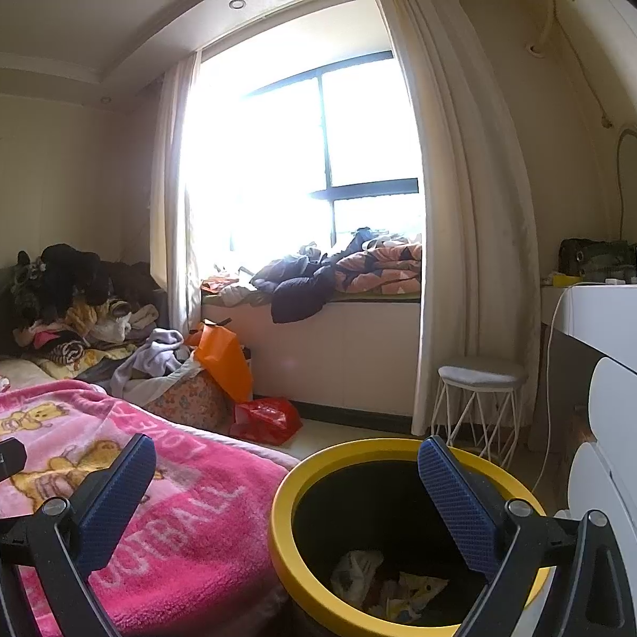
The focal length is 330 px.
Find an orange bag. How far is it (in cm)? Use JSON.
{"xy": [217, 352], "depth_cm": 159.7}
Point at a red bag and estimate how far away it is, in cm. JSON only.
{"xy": [270, 419], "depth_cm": 153.4}
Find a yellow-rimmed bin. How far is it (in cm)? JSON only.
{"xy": [356, 496], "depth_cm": 34.1}
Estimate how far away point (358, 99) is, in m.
1.89
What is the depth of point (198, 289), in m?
2.01
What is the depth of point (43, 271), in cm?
142.9
